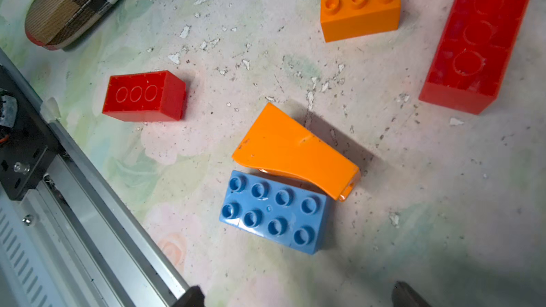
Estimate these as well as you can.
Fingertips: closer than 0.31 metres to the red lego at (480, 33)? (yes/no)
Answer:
yes
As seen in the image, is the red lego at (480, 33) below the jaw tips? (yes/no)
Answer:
no
